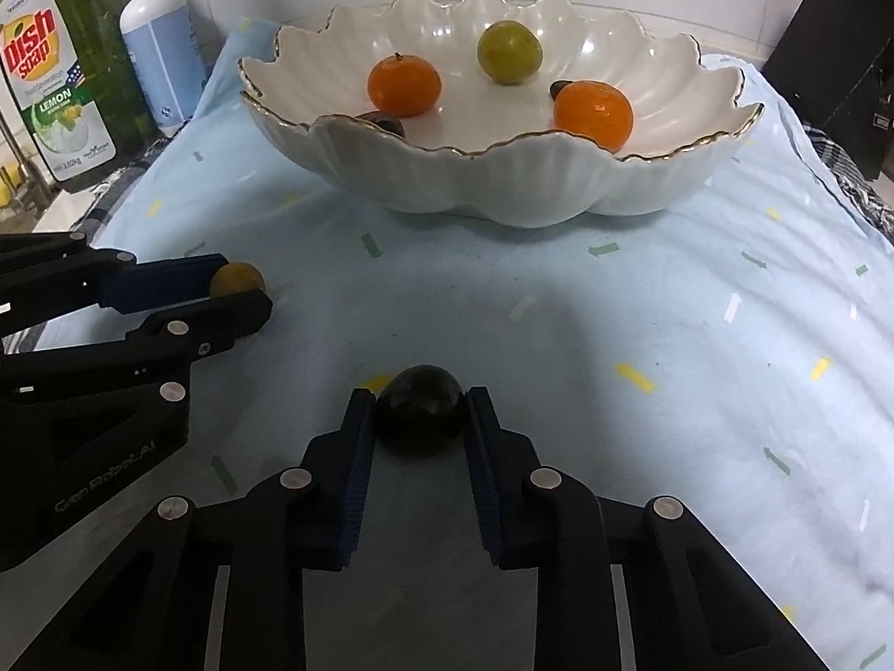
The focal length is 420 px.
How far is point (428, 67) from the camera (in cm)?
23.6
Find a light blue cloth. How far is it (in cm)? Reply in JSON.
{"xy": [691, 418], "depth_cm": 11.5}
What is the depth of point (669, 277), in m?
0.156
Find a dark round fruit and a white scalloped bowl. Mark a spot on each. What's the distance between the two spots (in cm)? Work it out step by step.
Dark round fruit: pixel (418, 412), depth ~ 10.8 cm
White scalloped bowl: pixel (486, 153), depth ~ 11.3 cm
Difference in the image plane ~ 7.4 cm
Depth difference = 11.3 - 10.8 = 0.5 cm
Distance = sqrt(difference in the image plane**2 + depth difference**2) = sqrt(7.4**2 + 0.5**2) = 7.4 cm
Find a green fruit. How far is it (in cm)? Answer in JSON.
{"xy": [508, 50], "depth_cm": 25.2}
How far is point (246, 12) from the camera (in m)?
0.290
